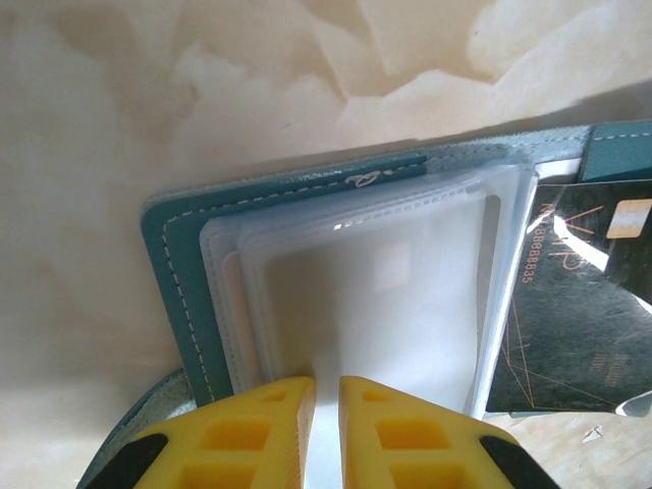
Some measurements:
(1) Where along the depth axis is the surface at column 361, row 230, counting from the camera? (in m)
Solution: 0.079 metres
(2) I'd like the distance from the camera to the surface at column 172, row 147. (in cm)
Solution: 6.9 centimetres
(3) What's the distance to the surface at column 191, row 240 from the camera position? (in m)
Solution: 0.074 metres
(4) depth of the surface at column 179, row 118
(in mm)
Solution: 67 millimetres
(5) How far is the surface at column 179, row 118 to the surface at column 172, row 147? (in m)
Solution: 0.005 metres
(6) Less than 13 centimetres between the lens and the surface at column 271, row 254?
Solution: yes
